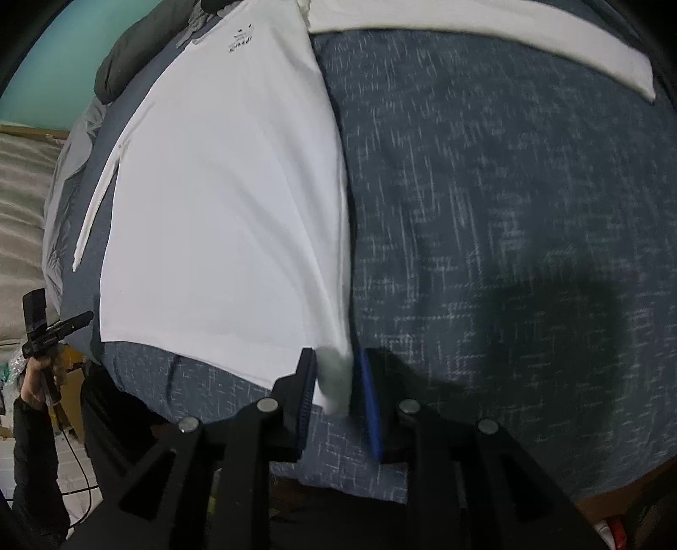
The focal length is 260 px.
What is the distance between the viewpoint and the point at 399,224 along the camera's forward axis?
0.110 metres

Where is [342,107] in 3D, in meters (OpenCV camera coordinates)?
(0.003, -0.107, 0.126)

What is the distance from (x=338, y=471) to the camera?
116 millimetres

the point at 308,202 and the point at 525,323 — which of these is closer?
the point at 525,323

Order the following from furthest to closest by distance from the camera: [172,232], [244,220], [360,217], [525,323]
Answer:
1. [172,232]
2. [244,220]
3. [360,217]
4. [525,323]

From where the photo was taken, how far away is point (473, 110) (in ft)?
0.313

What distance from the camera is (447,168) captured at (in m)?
0.102

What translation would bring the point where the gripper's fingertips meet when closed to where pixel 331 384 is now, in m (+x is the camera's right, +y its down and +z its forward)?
(-0.004, 0.005, -0.020)

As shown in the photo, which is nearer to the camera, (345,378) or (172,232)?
(345,378)

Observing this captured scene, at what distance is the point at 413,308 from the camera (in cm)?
10.7

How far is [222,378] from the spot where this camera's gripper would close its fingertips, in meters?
0.068

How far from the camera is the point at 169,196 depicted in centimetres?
18.5

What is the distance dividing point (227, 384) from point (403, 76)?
20.5 cm

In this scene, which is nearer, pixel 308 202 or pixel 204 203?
pixel 308 202

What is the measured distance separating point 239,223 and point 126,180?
0.859 ft

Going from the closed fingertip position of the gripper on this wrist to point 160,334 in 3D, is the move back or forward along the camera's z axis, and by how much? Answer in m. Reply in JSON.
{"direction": "forward", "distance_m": 0.035}

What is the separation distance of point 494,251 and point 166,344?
0.207m

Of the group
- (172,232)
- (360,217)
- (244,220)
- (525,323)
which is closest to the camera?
(525,323)

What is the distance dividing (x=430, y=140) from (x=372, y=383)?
4.41 inches

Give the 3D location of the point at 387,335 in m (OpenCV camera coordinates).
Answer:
(0.021, 0.020, 0.111)

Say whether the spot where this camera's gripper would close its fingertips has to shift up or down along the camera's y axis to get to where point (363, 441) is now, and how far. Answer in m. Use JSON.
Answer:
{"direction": "down", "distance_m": 0.037}

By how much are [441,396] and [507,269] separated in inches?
2.39

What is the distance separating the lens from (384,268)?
0.112 m

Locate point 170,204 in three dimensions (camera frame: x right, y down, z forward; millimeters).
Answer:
(-145, -74, 183)

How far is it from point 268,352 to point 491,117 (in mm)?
165

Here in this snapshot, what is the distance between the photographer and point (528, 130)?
84 millimetres

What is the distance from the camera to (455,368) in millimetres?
99
